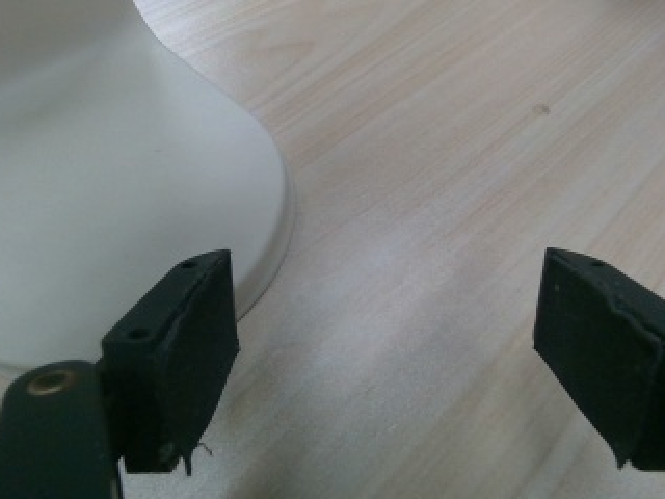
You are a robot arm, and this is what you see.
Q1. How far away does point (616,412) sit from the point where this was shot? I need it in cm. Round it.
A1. Roughly 7 centimeters.

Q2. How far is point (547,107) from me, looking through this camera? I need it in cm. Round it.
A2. Close to 17 centimeters.

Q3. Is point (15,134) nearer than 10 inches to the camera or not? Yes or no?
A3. Yes

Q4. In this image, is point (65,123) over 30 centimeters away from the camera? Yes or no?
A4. No

